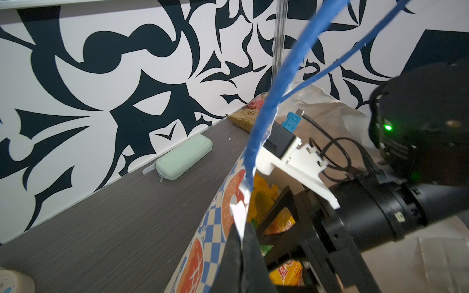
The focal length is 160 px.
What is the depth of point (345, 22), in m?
0.570
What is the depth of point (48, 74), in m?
0.341
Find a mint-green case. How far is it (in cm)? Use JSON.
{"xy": [173, 164], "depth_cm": 47.7}
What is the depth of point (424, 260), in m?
0.309
